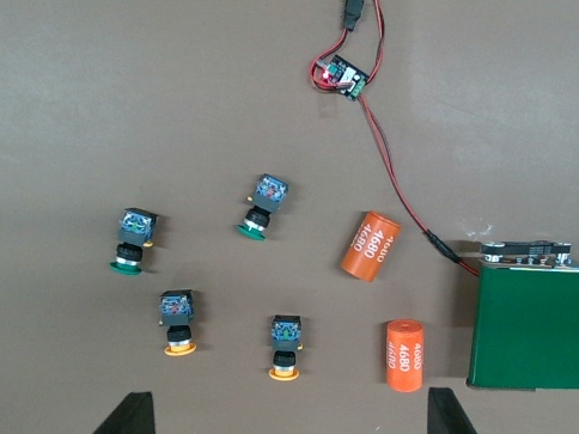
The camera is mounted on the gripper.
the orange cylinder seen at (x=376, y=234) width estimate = 4.3 centimeters
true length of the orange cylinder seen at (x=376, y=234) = 7.8 centimeters
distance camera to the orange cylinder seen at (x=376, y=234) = 55.4 centimeters
